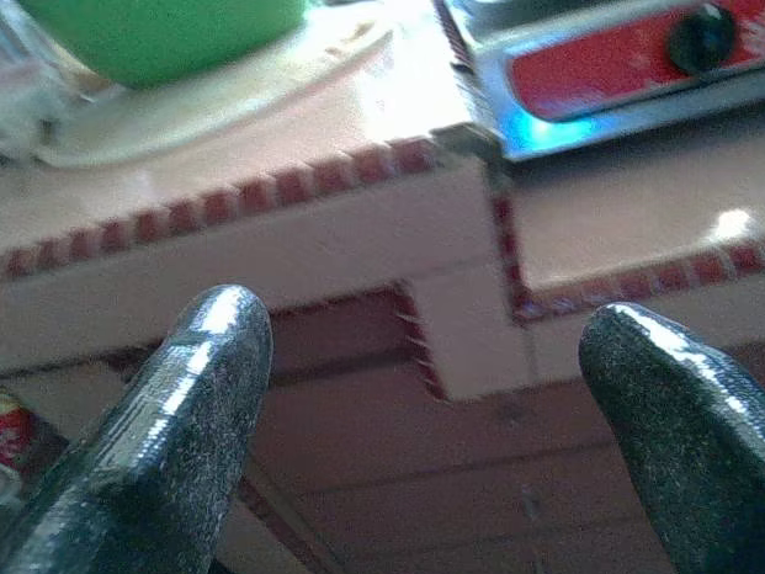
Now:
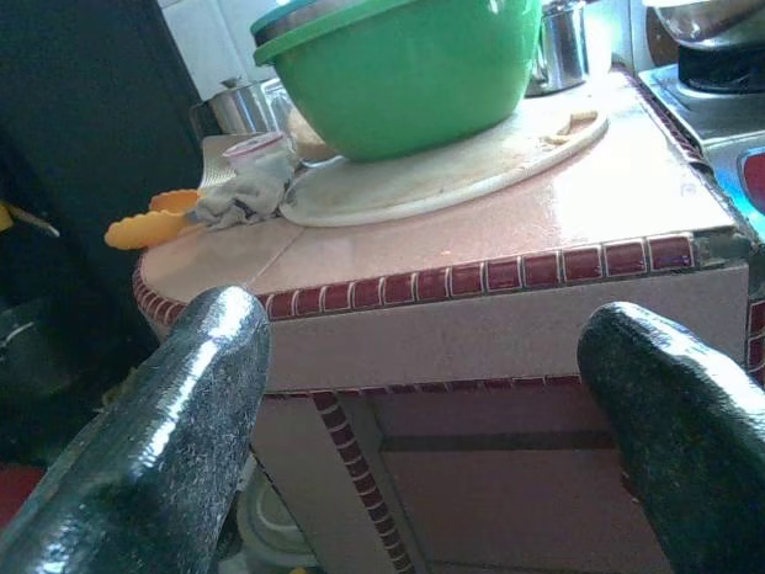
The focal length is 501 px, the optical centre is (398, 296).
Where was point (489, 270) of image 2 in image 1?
[236, 195]
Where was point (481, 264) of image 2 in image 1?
[229, 189]
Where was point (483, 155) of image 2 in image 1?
[261, 71]
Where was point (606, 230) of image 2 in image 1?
[359, 139]
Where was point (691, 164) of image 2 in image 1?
[454, 66]
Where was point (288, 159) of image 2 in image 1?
[57, 92]
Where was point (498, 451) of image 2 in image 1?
[323, 379]
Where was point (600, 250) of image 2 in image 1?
[349, 159]
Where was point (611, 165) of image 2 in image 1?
[384, 73]
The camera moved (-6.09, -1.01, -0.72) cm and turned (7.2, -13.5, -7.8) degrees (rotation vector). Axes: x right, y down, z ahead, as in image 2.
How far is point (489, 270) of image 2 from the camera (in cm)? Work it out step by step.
Match in image 1: (236, 195)
Lens distortion: small
Without the rotation = (236, 195) rotated by (-7.2, 13.5, 7.8) degrees = (371, 250)
Parallax in x = 371 - 489 = -118 px
Pixels from centre = 371 - 398 = -27 px
Depth = (focal length * move right - pixels from centre * move ahead) / parallax = (501 * (-6.09) - (-27) * (-0.72)) / (-118) = (-3051.09 - 19.44) / (-118) = -3070.53 / (-118) = 26.0 cm
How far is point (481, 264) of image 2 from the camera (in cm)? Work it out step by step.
Match in image 1: (229, 189)
Lens distortion: small
Without the rotation = (229, 189) rotated by (-7.2, 13.5, 7.8) degrees = (365, 244)
Parallax in x = 365 - 481 = -116 px
Pixels from centre = 365 - 398 = -33 px
Depth = (focal length * move right - pixels from centre * move ahead) / parallax = (501 * (-6.09) - (-33) * (-0.72)) / (-116) = (-3051.09 - 23.76) / (-116) = -3074.85 / (-116) = 26.5 cm
